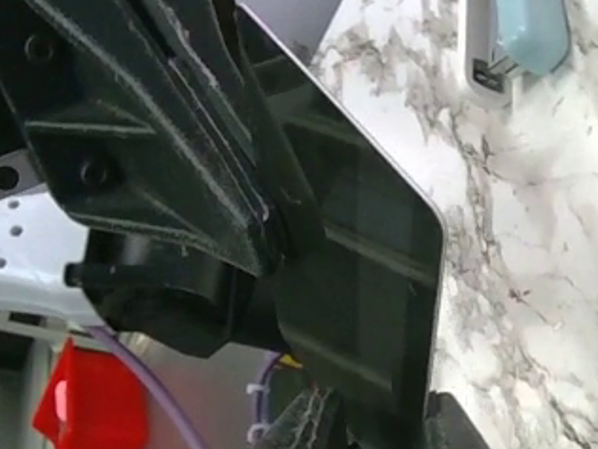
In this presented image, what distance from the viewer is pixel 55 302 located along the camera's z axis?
0.447 metres

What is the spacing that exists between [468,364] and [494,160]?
0.334 feet

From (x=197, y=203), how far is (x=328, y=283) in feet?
0.103

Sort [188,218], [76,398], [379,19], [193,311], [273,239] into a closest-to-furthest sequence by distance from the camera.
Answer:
[273,239] → [188,218] → [193,311] → [379,19] → [76,398]

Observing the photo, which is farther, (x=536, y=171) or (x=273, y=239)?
(x=536, y=171)

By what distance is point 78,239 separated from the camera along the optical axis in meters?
0.443

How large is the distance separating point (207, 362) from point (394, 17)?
13.05 inches

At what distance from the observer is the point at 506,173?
386 millimetres

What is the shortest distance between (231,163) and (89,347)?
2.492 ft

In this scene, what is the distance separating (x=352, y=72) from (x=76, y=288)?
0.261 metres

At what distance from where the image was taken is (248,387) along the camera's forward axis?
1.923 ft

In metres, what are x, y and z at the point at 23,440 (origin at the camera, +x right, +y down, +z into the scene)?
(-0.813, 0.649, 2.525)

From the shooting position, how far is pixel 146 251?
43.8 cm

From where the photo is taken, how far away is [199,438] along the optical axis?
0.674 m

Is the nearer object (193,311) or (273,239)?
(273,239)

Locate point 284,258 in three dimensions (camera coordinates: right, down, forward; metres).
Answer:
(-0.002, 0.006, 0.152)

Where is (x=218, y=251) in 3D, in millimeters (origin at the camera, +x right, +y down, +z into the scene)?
(-15, 6, 165)

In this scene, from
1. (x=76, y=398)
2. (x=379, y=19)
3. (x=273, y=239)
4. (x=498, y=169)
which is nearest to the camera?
(x=273, y=239)

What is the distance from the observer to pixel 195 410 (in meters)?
0.707

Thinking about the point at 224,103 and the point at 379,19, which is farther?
the point at 379,19

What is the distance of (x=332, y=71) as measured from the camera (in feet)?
2.075

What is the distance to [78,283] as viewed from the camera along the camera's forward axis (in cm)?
43.2

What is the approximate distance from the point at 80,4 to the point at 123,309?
0.293 metres
